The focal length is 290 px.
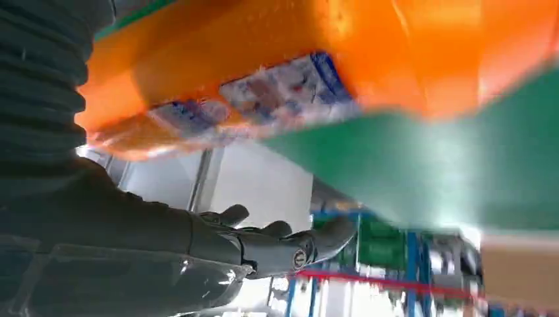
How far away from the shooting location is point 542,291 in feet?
1.757

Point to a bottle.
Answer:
[277,86]
